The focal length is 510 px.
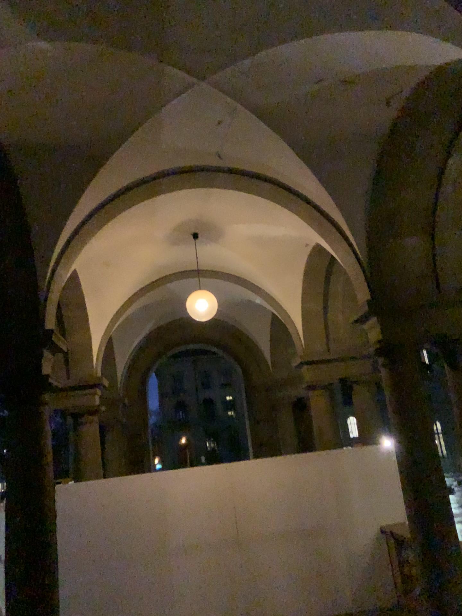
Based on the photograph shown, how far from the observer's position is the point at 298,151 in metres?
4.99

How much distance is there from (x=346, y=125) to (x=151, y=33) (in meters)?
1.89

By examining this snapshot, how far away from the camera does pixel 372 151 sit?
15.6ft

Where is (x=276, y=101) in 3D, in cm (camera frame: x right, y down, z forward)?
(39, -169, 432)

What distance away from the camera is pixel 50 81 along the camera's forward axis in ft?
11.9

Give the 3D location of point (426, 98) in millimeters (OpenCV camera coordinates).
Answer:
(1569, -1624, 4105)

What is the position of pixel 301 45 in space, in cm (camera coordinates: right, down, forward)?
(51, -185, 371)

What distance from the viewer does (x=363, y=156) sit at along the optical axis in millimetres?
4848

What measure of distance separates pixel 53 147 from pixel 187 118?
118 centimetres

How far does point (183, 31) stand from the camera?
356 cm

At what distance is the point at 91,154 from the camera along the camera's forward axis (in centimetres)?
460

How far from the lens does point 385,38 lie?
11.4ft

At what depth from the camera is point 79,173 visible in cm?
469

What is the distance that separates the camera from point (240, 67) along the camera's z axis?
3967 millimetres
